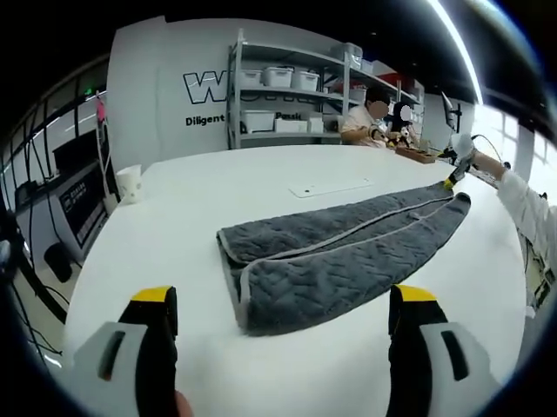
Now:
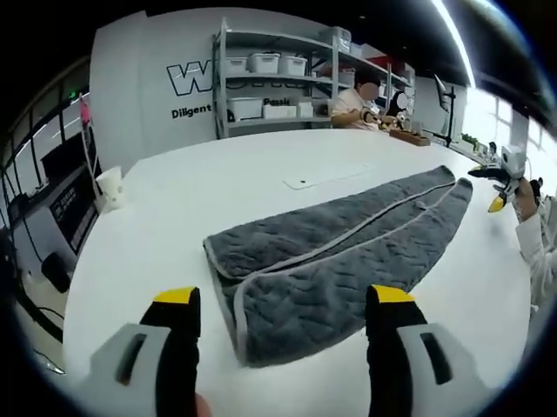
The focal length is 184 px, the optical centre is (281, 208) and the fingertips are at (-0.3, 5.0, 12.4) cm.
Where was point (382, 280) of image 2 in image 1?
[369, 273]
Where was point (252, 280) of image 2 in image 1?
[257, 263]
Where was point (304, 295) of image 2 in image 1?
[299, 278]
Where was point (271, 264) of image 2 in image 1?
[274, 253]
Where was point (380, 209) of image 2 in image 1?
[375, 217]
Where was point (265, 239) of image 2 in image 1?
[271, 234]
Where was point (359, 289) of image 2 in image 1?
[348, 278]
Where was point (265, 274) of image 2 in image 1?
[268, 260]
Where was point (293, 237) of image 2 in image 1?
[295, 234]
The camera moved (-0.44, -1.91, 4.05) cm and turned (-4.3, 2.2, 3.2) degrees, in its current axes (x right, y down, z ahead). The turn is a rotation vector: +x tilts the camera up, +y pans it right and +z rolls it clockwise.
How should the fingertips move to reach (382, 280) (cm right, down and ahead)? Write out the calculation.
In image 1: (369, 273)
Lens distortion: too large to triangulate
Depth ~ 16.4 cm
Right of the camera ~ 10.8 cm
Down from the camera ~ 7.7 cm
Offset = (right, down, depth) - fingertips = (10.8, 7.7, 16.4) - (-0.3, 5.0, 12.4) = (11.1, 2.7, 4.0) cm
Between the fingers? no
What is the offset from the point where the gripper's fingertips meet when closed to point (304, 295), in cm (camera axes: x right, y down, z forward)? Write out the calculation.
In image 1: (299, 278)
Lens distortion: too large to triangulate
Depth ~ 15.3 cm
Right of the camera ~ 2.1 cm
Down from the camera ~ 8.0 cm
Offset = (right, down, depth) - fingertips = (2.1, 8.0, 15.3) - (-0.3, 5.0, 12.4) = (2.4, 3.0, 2.9) cm
Between the fingers? no
